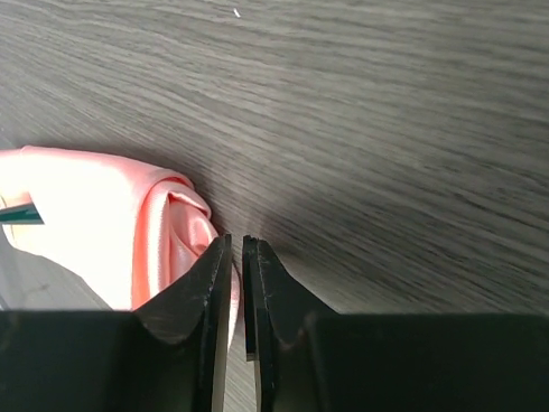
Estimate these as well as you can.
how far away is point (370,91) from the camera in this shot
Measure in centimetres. 10.7 cm
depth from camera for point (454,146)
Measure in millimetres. 97 mm
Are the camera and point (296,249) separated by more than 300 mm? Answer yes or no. no
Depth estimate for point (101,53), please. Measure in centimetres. 18.9 cm
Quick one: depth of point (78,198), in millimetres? 204 mm
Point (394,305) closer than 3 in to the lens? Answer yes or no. no
